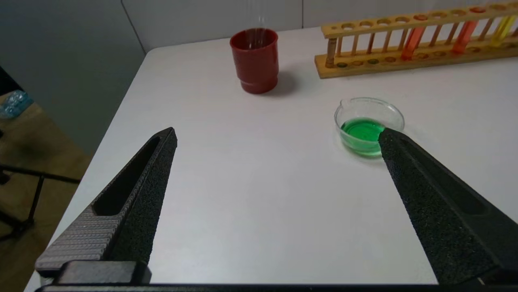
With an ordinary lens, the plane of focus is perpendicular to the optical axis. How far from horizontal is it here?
About 42°.
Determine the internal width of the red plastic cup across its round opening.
About 0.076 m.
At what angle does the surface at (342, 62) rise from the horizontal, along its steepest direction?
About 4°.
